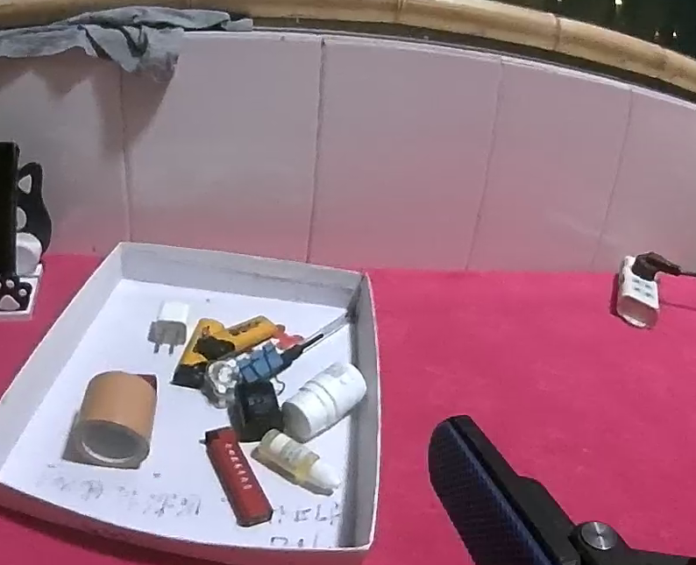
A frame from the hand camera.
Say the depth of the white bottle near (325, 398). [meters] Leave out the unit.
0.384
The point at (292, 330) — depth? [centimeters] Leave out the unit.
50.3
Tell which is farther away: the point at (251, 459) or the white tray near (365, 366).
white tray near (365, 366)
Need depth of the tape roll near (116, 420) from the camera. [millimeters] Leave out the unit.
309
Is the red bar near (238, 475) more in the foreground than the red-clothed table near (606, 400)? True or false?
true
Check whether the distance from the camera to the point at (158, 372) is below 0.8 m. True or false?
true
